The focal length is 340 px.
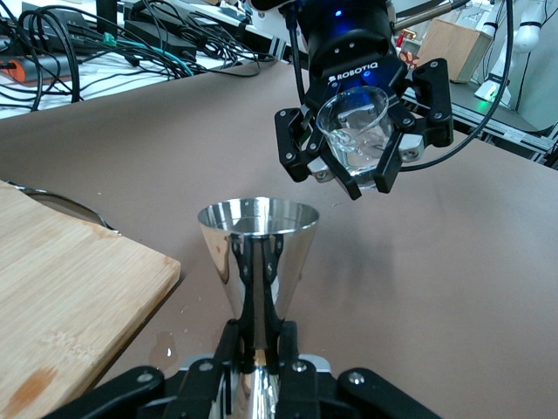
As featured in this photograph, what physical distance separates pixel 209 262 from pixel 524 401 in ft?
0.958

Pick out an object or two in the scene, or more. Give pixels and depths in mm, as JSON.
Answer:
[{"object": "jigger", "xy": [258, 248], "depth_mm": 120}]

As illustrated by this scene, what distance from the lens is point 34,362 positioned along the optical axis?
0.597 ft

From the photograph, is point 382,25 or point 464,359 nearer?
point 382,25

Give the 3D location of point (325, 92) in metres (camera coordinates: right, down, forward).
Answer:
(0.036, -0.100, 0.278)

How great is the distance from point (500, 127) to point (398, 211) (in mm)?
1523

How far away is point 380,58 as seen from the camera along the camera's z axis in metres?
0.266

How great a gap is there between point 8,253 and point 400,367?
30.4 cm

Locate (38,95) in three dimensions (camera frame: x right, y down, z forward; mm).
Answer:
(-326, -157, 449)

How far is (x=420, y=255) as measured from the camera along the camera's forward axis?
42.0 cm

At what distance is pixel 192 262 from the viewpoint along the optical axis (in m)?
0.299

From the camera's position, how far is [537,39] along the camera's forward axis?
1970 mm

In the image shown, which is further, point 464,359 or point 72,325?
point 464,359

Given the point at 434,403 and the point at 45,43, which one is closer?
the point at 434,403

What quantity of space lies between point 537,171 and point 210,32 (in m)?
1.045

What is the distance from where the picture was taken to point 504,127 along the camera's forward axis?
64.80 inches

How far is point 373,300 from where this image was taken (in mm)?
328

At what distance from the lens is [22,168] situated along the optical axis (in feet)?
1.090
